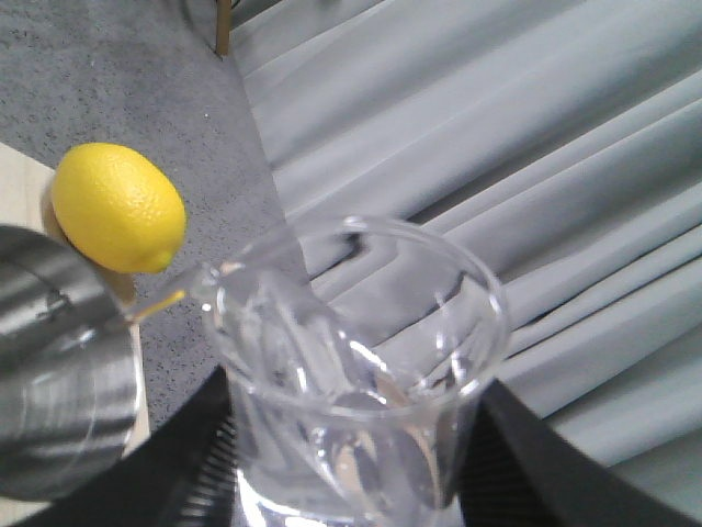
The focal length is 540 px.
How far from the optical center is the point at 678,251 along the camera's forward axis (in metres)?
0.508

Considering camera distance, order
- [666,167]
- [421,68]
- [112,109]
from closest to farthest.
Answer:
[112,109] → [666,167] → [421,68]

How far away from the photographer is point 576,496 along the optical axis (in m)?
0.067

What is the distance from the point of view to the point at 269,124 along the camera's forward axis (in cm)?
80.8

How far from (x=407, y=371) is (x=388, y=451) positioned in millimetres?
48

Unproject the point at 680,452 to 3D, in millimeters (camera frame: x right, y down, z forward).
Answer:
(289, 178, 480)

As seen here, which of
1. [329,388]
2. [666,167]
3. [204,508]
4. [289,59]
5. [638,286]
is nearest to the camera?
[204,508]

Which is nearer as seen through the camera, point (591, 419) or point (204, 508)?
point (204, 508)

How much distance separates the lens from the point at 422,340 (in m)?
0.121

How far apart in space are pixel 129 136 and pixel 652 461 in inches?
21.64

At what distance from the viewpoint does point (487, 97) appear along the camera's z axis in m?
0.660

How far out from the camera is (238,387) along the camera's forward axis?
100 mm

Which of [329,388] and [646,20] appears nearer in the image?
[329,388]

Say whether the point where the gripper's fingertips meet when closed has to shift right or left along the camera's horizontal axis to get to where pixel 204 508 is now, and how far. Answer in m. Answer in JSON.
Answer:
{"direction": "left", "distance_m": 0.024}

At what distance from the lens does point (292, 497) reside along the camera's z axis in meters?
0.068

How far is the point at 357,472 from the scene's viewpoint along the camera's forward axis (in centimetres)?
6.5

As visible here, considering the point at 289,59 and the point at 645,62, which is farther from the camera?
the point at 289,59

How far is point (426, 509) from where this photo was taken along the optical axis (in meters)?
0.070

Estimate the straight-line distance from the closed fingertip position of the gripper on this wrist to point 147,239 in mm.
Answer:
222

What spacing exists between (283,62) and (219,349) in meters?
0.805

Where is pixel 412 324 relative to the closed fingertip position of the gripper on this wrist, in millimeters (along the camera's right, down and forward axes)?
(13, -15, 9)

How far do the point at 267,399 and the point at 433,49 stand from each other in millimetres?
739

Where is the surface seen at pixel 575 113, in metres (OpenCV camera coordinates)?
(0.253, -0.158, 0.621)

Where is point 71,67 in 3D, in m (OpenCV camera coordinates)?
(-0.236, -0.154, 0.452)

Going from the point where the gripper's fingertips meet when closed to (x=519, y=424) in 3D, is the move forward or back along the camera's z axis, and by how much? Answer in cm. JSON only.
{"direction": "back", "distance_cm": 3.1}

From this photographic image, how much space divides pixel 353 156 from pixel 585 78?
30.2 cm

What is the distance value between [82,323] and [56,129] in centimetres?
34.7
